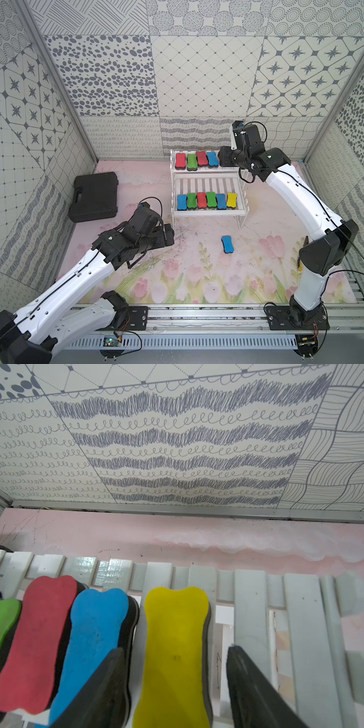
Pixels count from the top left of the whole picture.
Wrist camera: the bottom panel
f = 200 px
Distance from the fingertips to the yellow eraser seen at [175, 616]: 0.022 metres.
